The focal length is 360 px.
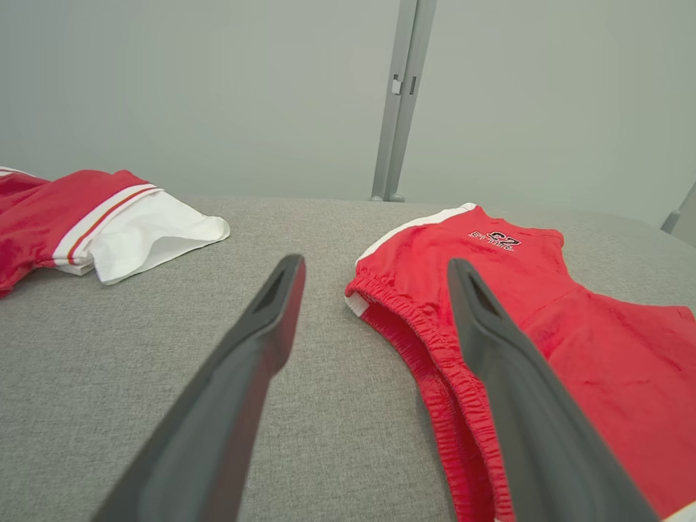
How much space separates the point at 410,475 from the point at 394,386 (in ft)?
0.172

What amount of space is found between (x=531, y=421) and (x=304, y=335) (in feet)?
0.668

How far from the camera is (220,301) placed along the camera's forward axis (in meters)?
0.271

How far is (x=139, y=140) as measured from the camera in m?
0.648

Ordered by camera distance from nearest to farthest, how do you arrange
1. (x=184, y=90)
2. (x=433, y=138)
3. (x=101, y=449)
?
(x=101, y=449) < (x=184, y=90) < (x=433, y=138)

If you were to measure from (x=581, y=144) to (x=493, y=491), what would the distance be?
3.011 feet

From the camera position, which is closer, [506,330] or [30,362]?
[506,330]

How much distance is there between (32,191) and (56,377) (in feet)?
0.591

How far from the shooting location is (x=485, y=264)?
336 mm

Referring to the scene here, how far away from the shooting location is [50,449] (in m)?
0.177

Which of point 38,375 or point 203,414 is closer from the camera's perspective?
point 203,414

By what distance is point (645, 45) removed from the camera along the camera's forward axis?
0.709 m

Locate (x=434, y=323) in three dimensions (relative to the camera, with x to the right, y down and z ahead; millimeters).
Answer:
(59, 43, 239)

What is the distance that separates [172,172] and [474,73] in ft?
2.074

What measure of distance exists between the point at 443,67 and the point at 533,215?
0.362 m

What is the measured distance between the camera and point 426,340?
0.719 feet

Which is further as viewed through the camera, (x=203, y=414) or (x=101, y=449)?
(x=101, y=449)

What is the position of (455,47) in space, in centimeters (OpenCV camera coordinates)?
(20.8, -41.2, 65.4)

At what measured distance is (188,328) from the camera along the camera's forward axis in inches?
9.73

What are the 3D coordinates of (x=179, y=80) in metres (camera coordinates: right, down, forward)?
(-0.292, -0.313, 0.606)

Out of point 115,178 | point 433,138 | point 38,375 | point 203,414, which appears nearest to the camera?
point 203,414

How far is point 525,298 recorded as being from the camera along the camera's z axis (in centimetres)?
30.2

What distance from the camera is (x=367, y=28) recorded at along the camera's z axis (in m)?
0.606
